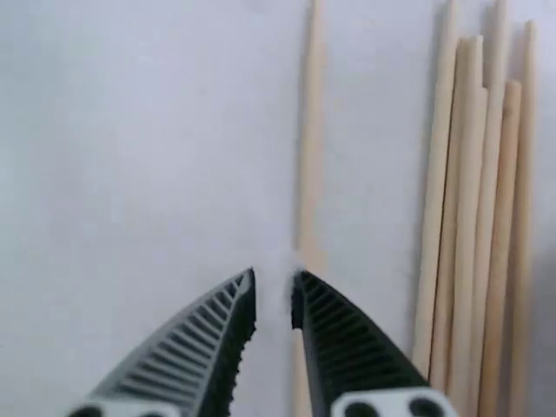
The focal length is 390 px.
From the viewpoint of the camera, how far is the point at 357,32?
0.14m

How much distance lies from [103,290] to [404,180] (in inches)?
4.81

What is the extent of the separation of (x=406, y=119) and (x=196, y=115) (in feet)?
0.26

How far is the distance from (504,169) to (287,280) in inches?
3.44

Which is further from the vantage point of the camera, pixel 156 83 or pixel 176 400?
pixel 156 83

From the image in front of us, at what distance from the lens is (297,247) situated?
14.8 cm

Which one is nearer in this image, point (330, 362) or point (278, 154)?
point (330, 362)

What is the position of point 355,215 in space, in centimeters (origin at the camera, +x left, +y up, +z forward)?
(-2.9, -0.2, 14.6)

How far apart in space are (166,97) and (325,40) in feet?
0.21

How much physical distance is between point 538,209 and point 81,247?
6.72 inches

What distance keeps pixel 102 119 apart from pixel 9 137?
3.8cm

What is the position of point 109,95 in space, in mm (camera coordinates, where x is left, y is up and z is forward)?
(65, 44, 152)

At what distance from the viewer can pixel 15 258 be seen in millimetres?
155

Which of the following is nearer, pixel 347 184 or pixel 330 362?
pixel 330 362

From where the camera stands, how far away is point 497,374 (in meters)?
0.14

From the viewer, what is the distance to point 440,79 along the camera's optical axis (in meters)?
0.14

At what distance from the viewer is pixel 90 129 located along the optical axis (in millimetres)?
153

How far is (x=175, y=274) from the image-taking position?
151 millimetres

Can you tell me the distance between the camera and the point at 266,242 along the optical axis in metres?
0.15

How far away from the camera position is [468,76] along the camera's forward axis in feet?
0.46

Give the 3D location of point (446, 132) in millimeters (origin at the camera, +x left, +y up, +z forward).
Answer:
(-60, 28, 141)
